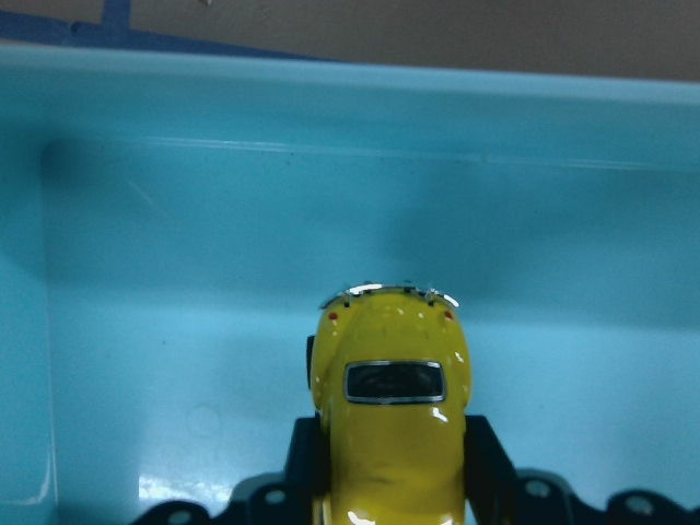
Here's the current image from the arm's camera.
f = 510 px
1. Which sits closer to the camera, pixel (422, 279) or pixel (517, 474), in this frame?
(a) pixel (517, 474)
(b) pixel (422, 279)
a
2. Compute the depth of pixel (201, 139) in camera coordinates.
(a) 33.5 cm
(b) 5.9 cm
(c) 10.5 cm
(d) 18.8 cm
d
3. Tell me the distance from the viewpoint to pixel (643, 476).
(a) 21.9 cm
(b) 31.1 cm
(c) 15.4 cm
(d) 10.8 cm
a
